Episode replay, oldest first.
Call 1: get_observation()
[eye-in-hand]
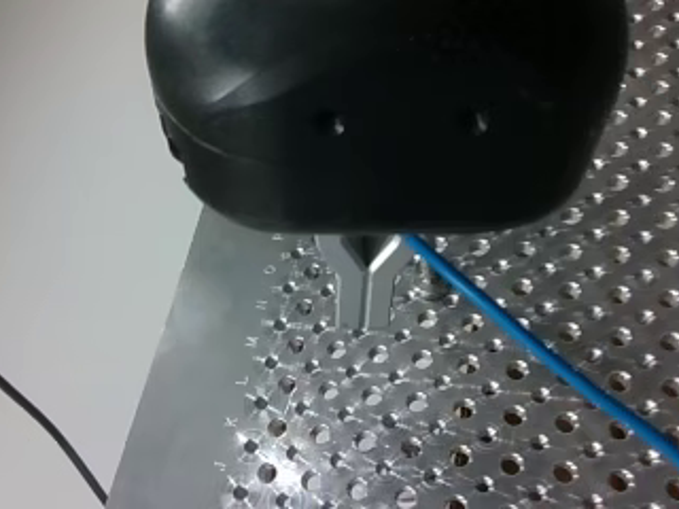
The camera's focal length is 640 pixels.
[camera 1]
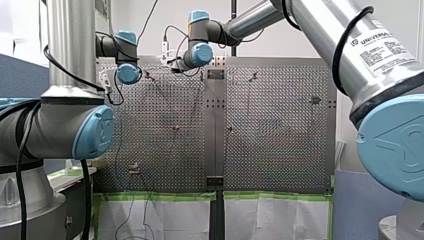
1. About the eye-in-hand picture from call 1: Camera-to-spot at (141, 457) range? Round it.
Roughly 29 cm.
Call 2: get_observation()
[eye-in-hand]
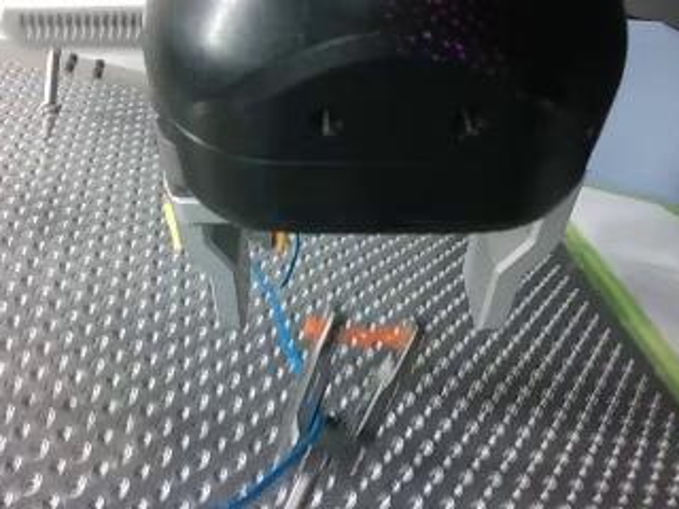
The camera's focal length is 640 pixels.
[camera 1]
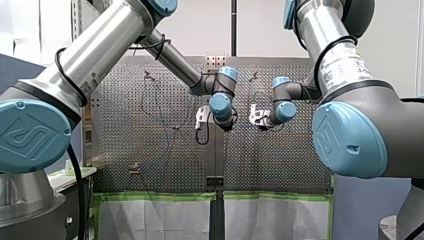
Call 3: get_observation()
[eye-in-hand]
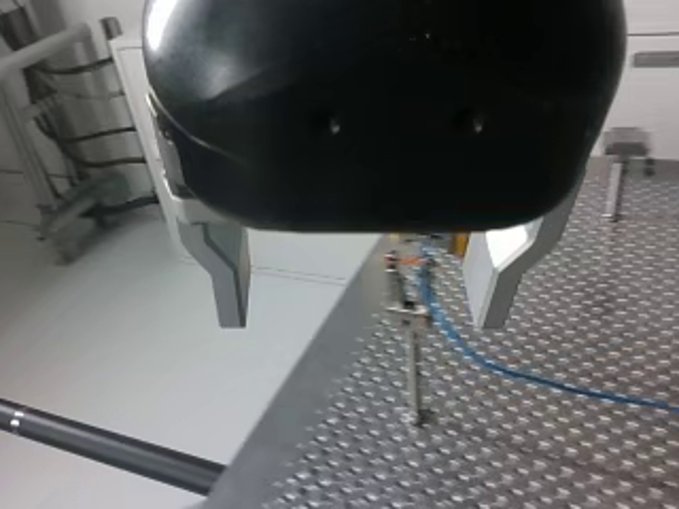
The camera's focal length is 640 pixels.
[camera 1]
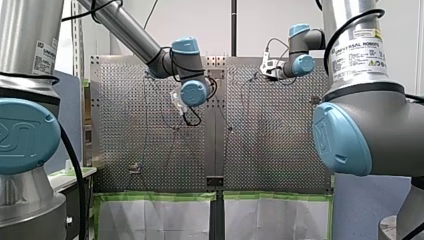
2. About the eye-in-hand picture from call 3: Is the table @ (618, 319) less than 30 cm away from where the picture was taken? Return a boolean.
False
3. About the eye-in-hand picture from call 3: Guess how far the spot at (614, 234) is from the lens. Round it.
Roughly 75 cm.
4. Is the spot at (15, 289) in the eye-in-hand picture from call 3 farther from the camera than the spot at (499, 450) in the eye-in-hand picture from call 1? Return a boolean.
True
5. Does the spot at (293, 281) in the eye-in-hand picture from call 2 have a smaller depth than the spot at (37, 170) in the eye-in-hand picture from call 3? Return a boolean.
True
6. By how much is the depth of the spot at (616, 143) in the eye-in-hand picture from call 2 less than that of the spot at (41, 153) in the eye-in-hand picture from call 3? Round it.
95 cm.
